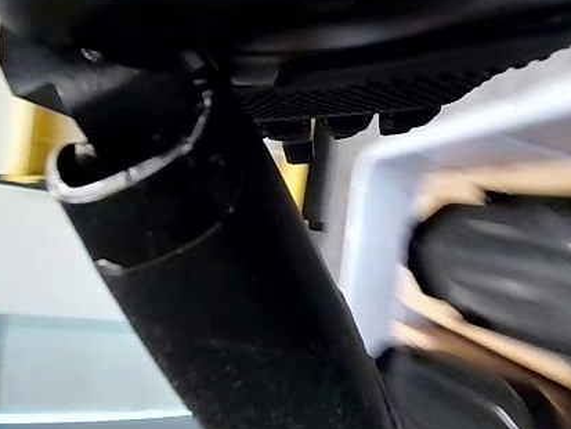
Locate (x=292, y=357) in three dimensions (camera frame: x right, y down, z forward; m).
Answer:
(0.001, 0.023, 0.067)

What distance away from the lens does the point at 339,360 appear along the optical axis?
0.071 metres

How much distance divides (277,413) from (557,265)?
14.08 inches

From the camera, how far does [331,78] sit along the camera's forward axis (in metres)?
0.065

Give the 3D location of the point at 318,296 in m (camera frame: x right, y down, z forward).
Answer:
(0.005, 0.013, 0.068)

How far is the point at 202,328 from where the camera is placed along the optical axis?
0.063m

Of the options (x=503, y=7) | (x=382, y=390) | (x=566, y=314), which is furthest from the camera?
(x=566, y=314)

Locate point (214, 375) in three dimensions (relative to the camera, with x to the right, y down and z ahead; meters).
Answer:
(-0.011, 0.025, 0.066)

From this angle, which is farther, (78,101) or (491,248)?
(491,248)

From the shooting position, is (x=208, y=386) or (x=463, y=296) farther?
(x=463, y=296)

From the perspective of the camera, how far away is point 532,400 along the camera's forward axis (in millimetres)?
331

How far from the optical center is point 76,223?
5.8 centimetres

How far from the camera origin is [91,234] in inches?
2.29

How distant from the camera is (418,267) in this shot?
0.508 meters

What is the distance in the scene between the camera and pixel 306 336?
0.219ft

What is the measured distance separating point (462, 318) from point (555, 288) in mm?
107

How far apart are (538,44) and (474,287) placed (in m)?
0.408

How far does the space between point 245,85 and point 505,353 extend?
1.332 ft

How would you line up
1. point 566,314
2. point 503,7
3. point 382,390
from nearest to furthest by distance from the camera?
point 503,7, point 382,390, point 566,314

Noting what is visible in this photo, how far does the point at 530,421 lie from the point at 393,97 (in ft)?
1.125

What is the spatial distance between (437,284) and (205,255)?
46.0cm

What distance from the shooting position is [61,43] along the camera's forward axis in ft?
0.180
